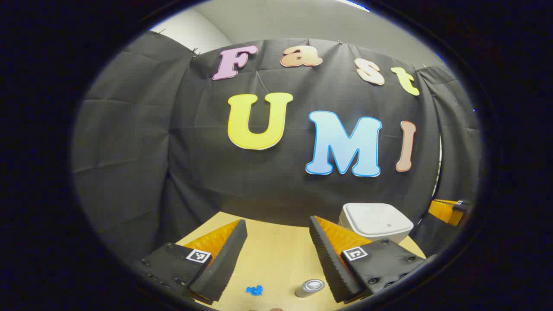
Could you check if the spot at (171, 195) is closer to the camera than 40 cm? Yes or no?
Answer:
No.
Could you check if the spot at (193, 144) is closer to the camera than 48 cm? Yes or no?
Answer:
No.
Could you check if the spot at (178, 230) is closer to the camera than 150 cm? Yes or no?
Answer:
Yes.
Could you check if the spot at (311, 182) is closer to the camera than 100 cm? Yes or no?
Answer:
Yes.
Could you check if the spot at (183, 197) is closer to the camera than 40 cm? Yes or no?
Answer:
No.
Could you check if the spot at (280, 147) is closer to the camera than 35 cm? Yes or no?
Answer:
No.
